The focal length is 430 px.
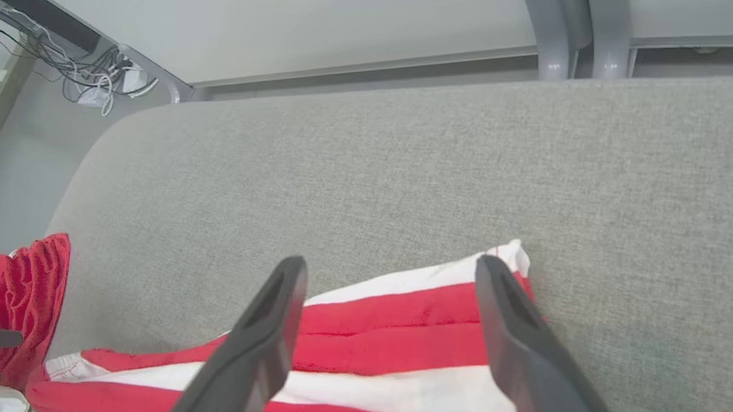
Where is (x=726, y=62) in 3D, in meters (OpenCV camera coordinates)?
(0.401, -0.160, 0.454)

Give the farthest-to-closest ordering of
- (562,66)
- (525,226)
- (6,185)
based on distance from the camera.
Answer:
(6,185) → (562,66) → (525,226)

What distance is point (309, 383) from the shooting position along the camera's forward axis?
192 millimetres

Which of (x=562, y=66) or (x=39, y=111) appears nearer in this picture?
(x=562, y=66)

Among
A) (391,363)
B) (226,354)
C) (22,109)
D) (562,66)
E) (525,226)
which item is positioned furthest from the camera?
(22,109)

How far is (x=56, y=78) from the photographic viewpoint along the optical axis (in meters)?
2.069

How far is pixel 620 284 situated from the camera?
0.173 m

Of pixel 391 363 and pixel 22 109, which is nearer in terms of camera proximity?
pixel 391 363

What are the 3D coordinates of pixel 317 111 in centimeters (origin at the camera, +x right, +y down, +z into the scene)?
(-3.9, -7.6, 34.9)

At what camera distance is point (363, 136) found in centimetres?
30.3

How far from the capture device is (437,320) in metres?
0.192

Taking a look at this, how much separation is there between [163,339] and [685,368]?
1.047 feet

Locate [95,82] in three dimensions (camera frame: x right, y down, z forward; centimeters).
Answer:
(-100.6, -45.8, 163.1)

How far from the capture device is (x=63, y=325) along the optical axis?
41.9 centimetres

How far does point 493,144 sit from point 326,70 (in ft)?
2.134

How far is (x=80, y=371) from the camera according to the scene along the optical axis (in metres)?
0.266

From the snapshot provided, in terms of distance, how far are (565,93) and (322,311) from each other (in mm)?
185

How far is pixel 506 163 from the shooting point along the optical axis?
0.759 feet

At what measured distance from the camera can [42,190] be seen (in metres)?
1.734

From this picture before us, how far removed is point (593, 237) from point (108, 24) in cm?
107.0

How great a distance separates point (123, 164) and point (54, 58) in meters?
1.727

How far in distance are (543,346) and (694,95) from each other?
19.8 cm

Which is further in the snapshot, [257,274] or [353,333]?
[257,274]
